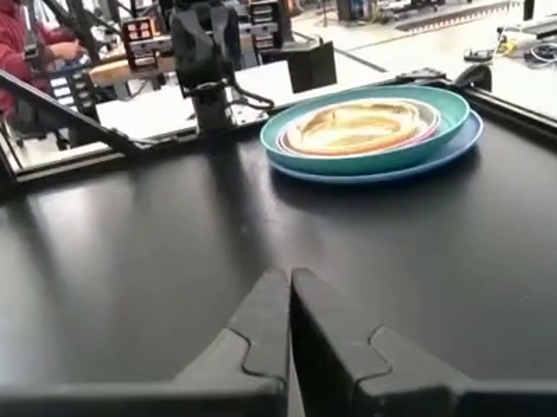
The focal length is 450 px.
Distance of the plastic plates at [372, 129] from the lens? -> 0.553 meters
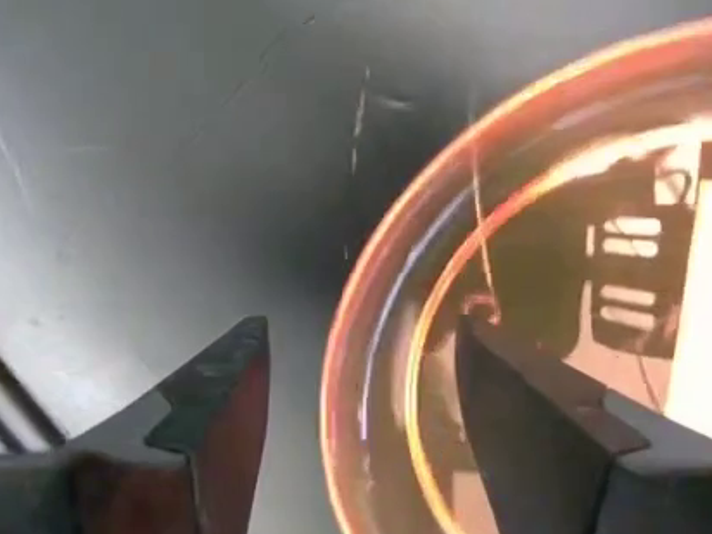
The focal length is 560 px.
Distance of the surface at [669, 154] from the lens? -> 0.110 meters
